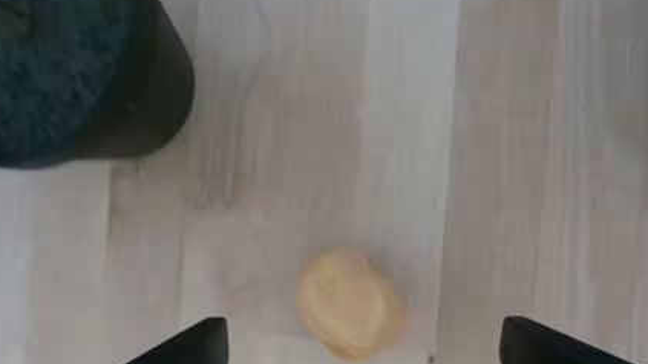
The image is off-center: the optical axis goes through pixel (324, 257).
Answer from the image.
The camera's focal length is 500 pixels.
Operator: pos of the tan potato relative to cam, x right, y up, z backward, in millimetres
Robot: (13, -24, -224)
